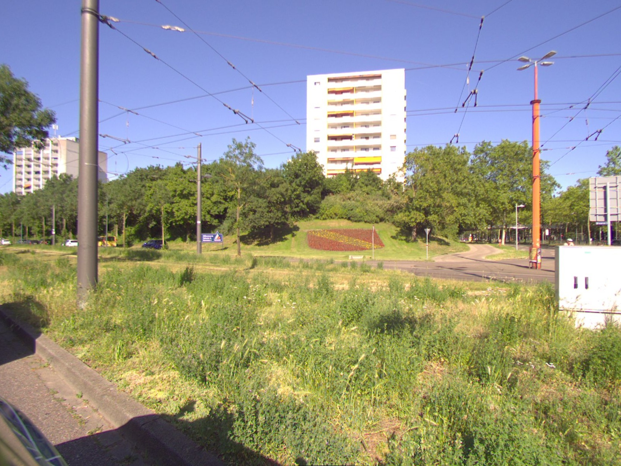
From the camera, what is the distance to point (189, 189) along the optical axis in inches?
2110

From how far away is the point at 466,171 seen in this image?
235 ft

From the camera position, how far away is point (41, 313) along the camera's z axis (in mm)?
6937

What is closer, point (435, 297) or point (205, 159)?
point (435, 297)

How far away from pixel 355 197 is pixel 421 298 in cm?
4815

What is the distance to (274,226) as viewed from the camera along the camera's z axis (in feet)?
178

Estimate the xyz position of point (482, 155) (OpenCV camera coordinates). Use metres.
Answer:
(32.63, -14.17, 71.85)

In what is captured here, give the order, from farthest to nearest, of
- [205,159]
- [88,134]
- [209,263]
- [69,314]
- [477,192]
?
1. [477,192]
2. [209,263]
3. [205,159]
4. [88,134]
5. [69,314]

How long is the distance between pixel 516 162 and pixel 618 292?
73422mm

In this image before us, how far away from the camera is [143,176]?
61.9 m

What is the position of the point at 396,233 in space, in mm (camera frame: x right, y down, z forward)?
(11149, 97, 49907)

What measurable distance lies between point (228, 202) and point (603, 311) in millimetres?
54286

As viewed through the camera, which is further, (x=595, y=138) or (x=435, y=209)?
(x=435, y=209)

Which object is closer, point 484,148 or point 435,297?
point 435,297

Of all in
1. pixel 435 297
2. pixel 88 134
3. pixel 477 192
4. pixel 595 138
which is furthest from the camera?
pixel 477 192

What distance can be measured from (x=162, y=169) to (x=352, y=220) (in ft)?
114

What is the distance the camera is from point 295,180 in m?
52.7

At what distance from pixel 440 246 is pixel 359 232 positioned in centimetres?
1049

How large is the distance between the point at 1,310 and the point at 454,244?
5410 cm

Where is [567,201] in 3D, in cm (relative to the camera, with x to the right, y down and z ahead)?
(5011, -591, 7327)

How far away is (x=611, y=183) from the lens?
28.0 metres

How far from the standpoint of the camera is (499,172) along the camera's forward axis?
233ft

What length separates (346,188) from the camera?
2346 inches
